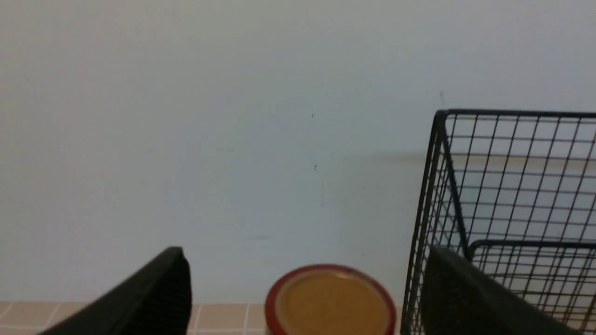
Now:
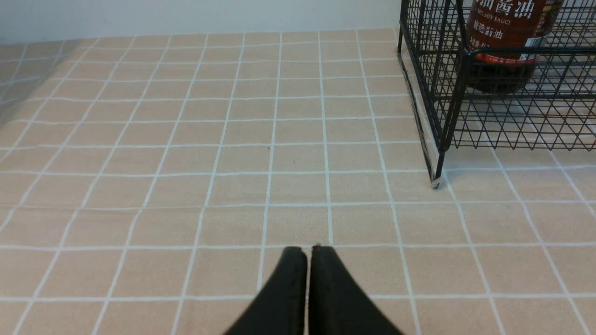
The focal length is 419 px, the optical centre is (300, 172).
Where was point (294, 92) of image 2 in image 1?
out of view
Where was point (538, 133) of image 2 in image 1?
out of view
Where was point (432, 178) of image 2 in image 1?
out of view
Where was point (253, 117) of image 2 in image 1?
out of view
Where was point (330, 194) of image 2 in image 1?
out of view
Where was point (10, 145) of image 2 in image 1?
out of view
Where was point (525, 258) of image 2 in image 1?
out of view
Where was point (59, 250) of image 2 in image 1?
out of view
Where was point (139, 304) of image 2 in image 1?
out of view
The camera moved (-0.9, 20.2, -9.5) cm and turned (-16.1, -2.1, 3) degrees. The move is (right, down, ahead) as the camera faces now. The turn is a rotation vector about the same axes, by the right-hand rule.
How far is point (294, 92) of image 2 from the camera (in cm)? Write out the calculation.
Match in image 1: out of view, so can't triangulate
Estimated depth ~ 46.0 cm
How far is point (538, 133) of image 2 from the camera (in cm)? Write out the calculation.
Match in image 1: out of view, so can't triangulate
Estimated depth ~ 38.1 cm
